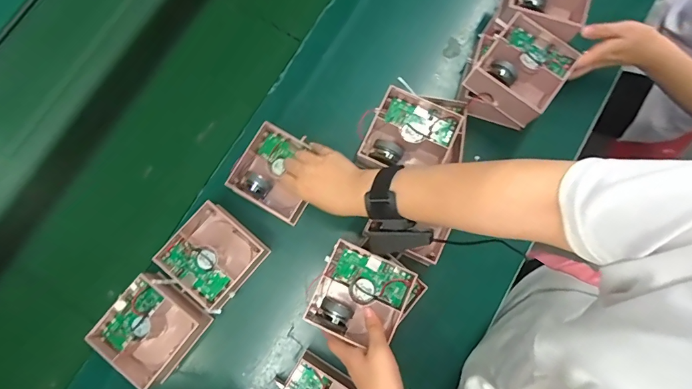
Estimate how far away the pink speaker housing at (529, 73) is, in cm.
51.4
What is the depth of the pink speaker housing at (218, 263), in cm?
51.9
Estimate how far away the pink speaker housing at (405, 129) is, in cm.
50.0
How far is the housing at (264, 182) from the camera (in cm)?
52.9
